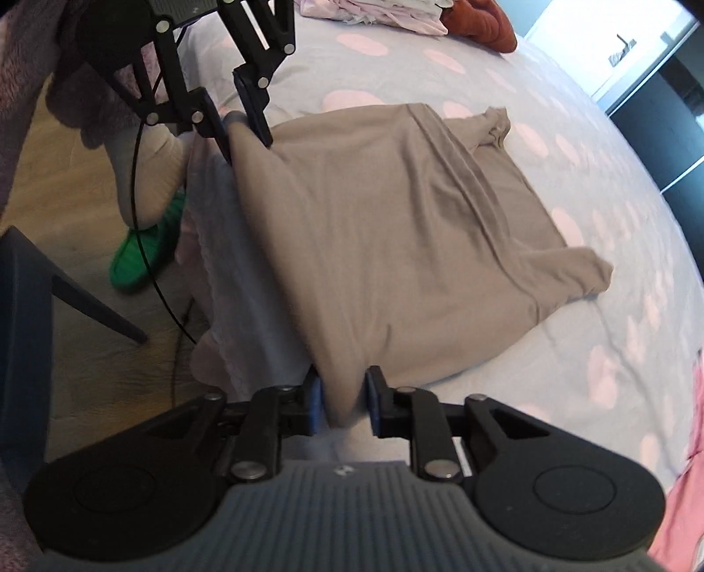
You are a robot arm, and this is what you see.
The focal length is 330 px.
Quick check: how far is pixel (136, 66) from pixel (600, 108)? Give it in cm. No need to be exact. Tell me briefly.
Answer:
It comes to 170 cm.
From this vantage point, how far off is pixel (136, 66)? Give it in cm. No need to be exact. Tell me briefly.
Answer:
Estimated at 11 cm.
Say the depth of pixel (225, 124). Give it in cm. No need to be exact. Tell me briefly.
Answer:
I'd estimate 18 cm.
Do you think pixel (159, 359) or pixel (574, 157) is closer to the camera? Tell me briefly.
Answer:
It's pixel (574, 157).
camera to pixel (512, 115) distance pls
Give it in cm. No need to be exact. Tell me briefly.
Answer:
It's 40 cm away.
I need to know: is pixel (600, 108) over 200 cm from the camera? Answer yes or no.
Answer:
No.
Work out how far pixel (253, 28) is from the camera's viewpoint. Give it in cm. No need to be exact. Tell me briefly.
Answer:
14 cm from the camera.
